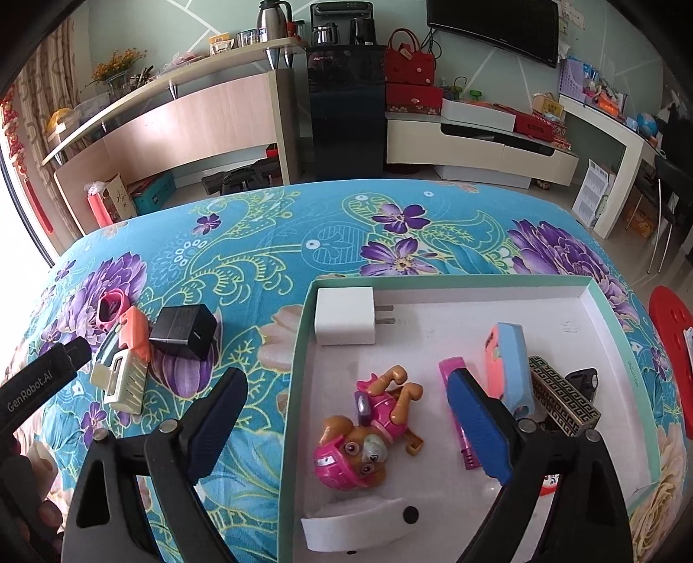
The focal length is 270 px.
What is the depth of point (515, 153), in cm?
105.8
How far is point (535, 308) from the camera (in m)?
0.20
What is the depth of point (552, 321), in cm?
19.2
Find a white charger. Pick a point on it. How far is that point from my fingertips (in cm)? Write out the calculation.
Where the fingertips would meet: pixel (347, 371), depth ≈ 12.9 cm
White charger: pixel (345, 311), depth ≈ 18.6 cm
Forward = object depth - fingertip depth = 18.6 - 12.9 = 5.7 cm
Right of the fingertips ≈ -0.1 cm
Down from the fingertips ≈ -2.7 cm
Distance = √(forward² + right² + down²) = √(5.7² + (-0.1)² + (-2.7)²) = 6.3 cm
